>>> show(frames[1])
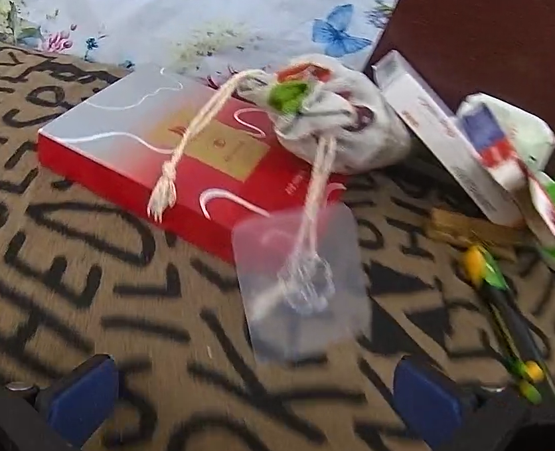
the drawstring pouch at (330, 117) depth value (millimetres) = 190
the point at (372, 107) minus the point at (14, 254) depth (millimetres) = 34
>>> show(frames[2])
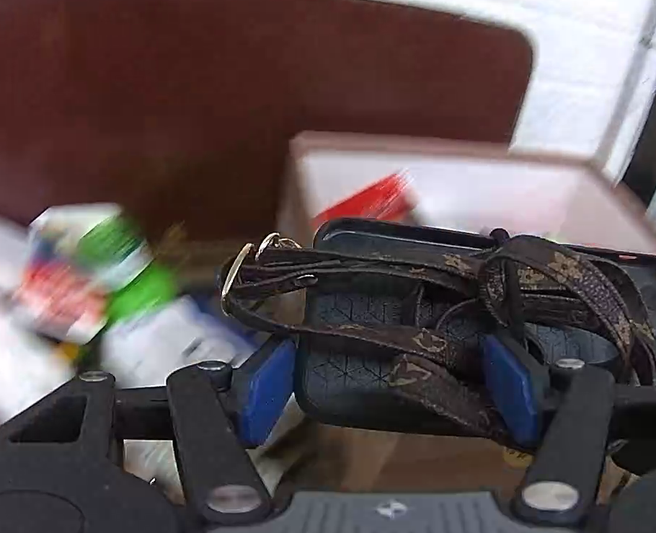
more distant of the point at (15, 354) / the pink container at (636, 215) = pink container at (636, 215)
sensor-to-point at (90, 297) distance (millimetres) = 350
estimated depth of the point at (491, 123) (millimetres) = 475
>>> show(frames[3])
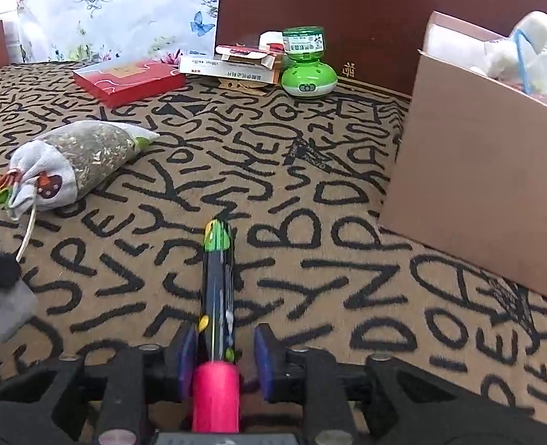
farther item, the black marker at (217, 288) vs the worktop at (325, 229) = worktop
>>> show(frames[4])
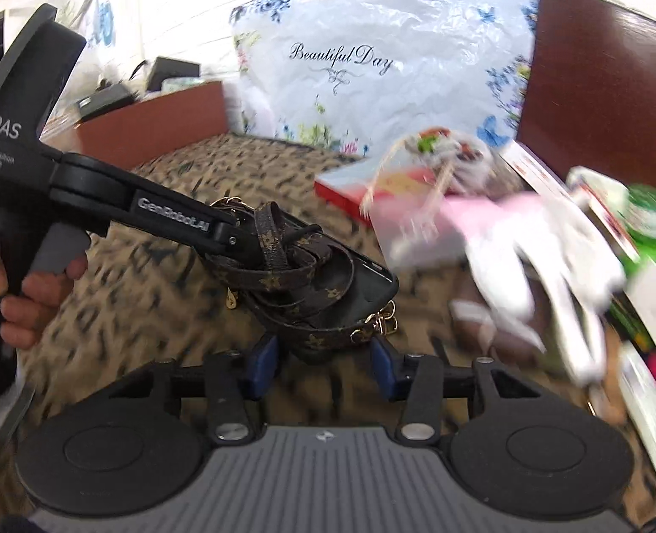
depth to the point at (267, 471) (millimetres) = 46
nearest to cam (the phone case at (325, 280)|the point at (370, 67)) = phone case at (325, 280)
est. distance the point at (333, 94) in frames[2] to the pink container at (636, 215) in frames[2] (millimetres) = 289
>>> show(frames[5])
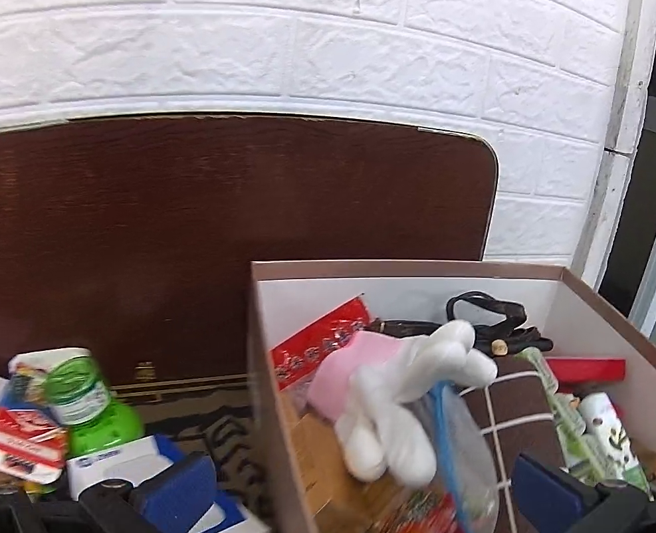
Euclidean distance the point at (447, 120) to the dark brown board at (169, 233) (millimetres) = 274
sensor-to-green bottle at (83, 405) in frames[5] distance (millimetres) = 288
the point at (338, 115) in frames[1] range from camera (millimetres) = 191
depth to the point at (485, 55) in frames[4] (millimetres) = 216
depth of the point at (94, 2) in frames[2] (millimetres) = 313
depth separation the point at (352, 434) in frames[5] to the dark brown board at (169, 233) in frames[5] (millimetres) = 112
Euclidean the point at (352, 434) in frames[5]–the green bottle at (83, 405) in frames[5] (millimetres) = 178
